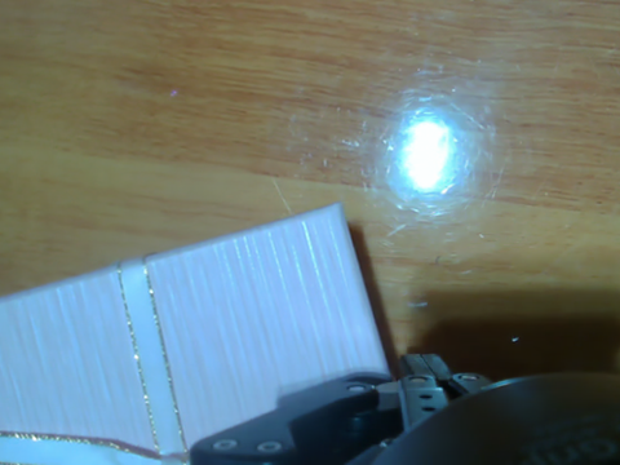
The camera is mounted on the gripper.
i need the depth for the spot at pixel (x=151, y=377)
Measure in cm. 19.8 centimeters
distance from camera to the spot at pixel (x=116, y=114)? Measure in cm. 30.0 centimeters
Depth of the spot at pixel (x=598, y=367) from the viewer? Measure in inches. 10.2 inches
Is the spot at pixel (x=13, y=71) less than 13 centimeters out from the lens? no
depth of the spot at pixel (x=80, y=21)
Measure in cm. 30.3 centimeters
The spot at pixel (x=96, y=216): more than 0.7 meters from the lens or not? no
